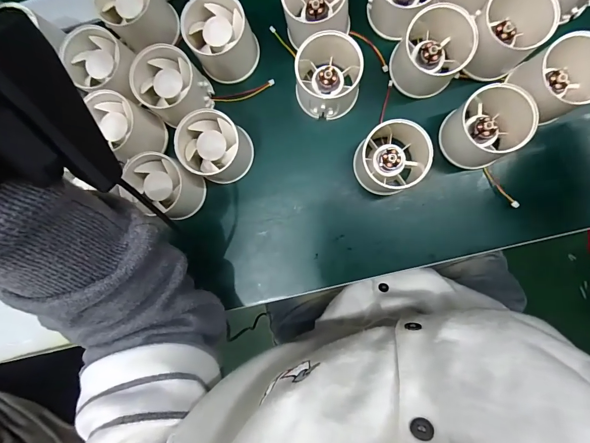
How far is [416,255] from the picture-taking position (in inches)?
11.91

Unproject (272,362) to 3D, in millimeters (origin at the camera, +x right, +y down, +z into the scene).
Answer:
(-19, 118, 285)

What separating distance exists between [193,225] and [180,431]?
0.574ft

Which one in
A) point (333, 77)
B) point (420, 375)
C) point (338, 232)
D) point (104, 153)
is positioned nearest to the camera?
point (104, 153)

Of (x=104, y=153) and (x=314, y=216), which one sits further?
(x=314, y=216)

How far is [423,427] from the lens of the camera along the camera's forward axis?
0.638 feet

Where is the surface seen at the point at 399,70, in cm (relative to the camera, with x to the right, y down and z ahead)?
(9.1, -13.1, 29.7)

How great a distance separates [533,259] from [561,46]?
983mm

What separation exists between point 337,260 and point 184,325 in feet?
0.46

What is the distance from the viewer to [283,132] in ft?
1.03

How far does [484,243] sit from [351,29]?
0.22 m

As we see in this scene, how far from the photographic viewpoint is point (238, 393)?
239 mm

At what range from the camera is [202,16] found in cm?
27.6

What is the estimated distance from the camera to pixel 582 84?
0.27 m

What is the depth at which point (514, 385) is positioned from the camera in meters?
0.20

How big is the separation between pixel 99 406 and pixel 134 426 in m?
0.03

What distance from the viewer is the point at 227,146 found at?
0.908 feet

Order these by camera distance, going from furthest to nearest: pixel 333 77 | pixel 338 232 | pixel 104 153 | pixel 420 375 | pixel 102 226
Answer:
pixel 338 232 → pixel 333 77 → pixel 420 375 → pixel 102 226 → pixel 104 153

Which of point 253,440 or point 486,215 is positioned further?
point 486,215

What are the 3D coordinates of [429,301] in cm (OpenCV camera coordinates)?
(15.9, 9.5, 40.3)

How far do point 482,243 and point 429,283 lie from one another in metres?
0.14

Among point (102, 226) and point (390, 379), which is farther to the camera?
point (390, 379)

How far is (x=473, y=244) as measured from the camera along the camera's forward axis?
297 mm
